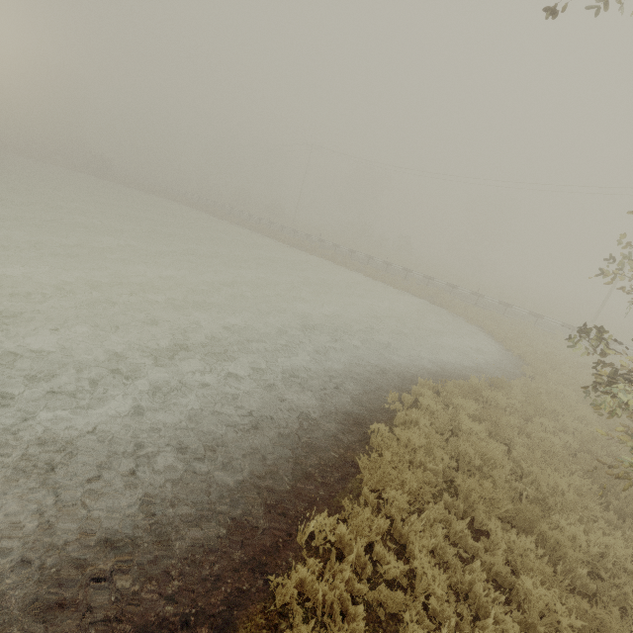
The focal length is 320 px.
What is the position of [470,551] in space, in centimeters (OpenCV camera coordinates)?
(236, 360, 485)

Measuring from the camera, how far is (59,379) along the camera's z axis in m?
6.45

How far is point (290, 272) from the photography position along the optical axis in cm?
2156

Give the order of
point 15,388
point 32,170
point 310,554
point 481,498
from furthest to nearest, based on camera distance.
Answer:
point 32,170 > point 15,388 > point 481,498 > point 310,554

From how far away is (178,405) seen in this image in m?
6.48

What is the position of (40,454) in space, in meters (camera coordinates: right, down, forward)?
(-4.16, 2.08, 4.76)

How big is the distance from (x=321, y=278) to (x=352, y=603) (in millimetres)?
19477

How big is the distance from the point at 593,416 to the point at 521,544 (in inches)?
278

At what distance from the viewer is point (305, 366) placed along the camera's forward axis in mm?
9266

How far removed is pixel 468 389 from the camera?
360 inches

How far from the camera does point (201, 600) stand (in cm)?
352

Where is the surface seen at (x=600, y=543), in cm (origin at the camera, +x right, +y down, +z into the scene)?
(459, 367, 511)

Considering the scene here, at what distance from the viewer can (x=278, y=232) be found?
33344mm

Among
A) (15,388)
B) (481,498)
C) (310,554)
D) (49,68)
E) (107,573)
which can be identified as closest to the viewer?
(107,573)

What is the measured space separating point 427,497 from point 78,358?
25.7 ft

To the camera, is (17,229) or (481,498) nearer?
(481,498)

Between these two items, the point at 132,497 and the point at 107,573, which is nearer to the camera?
the point at 107,573

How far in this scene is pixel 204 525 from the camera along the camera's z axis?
14.1ft

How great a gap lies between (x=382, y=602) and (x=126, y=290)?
12122 mm
